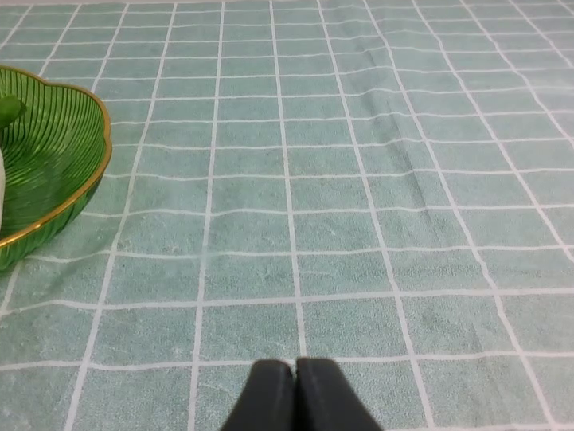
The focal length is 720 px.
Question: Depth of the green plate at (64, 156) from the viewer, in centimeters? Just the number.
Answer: 45.3

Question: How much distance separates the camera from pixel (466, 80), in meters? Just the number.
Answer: 0.579

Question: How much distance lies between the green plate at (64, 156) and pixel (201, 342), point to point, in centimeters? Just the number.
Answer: 18.4

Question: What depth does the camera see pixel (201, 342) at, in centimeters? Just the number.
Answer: 33.2

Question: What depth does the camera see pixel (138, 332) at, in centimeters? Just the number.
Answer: 33.7

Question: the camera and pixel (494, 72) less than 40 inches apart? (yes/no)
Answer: Yes.

